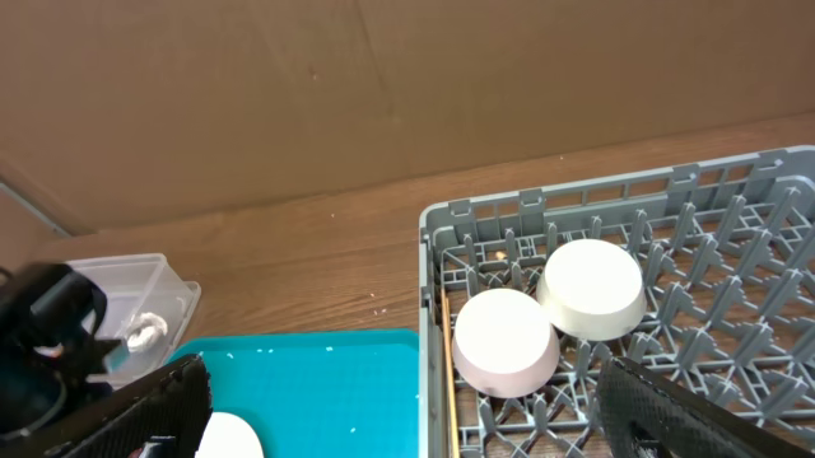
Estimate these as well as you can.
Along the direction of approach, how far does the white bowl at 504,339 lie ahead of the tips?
26.7 centimeters

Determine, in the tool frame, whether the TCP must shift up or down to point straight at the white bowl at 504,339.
down

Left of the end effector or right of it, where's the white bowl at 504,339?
right

